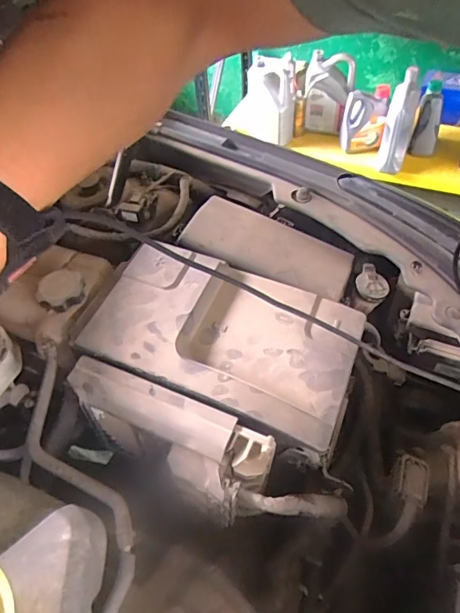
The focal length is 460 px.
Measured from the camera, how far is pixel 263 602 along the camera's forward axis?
0.558 m

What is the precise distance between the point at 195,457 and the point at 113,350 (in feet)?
0.519

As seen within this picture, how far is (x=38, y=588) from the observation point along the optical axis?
0.395 meters

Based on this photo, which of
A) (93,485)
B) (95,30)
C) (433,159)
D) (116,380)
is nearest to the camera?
(95,30)

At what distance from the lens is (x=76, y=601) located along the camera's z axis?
0.404 metres

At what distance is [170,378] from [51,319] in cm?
18.8

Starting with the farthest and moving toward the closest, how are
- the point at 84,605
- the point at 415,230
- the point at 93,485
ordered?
the point at 415,230, the point at 93,485, the point at 84,605

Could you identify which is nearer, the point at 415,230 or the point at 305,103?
the point at 415,230

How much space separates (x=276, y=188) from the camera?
745 mm

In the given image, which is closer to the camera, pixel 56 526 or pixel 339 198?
pixel 56 526

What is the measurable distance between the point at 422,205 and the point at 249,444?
0.477 meters

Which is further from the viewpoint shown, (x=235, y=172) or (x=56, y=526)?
(x=235, y=172)

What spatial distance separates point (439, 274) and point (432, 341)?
0.321ft

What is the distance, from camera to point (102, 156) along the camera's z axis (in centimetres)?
26.4

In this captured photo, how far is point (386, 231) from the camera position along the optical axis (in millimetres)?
703

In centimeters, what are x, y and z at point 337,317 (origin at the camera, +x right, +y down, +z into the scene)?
(14.1, 1.4, 60.3)

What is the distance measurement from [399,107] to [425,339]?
3.844 feet

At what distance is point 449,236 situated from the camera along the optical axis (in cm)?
69.7

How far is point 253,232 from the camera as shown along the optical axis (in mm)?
709

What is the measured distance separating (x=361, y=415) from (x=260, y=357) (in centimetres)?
25.1

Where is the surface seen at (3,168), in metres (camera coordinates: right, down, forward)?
(-0.108, -0.066, 0.220)

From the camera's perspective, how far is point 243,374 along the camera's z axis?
553mm

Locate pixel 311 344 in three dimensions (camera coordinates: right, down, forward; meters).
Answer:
(0.102, 0.048, 0.576)
